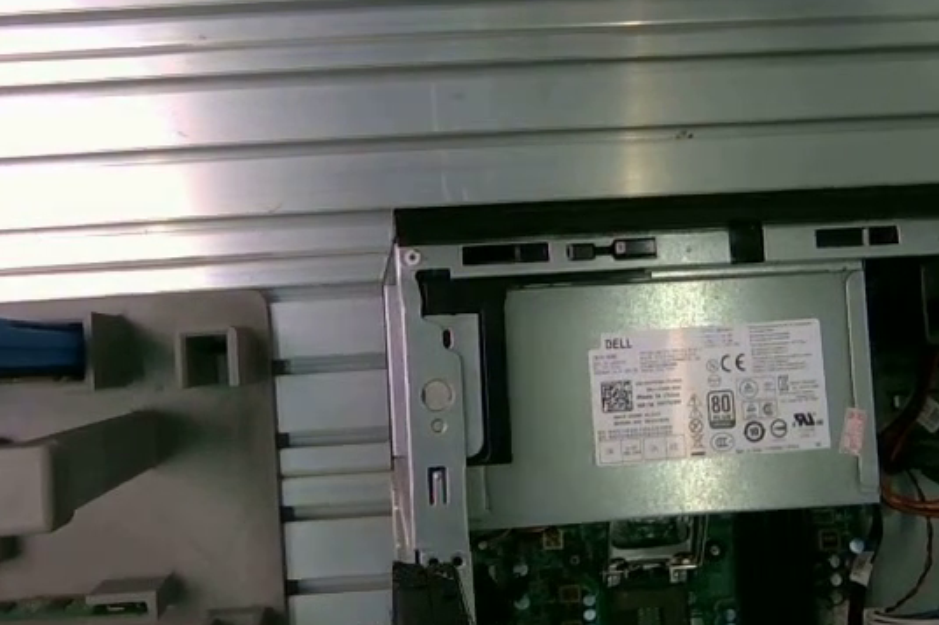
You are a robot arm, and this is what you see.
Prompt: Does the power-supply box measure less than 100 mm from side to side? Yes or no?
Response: Yes.

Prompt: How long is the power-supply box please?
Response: ~118 mm.

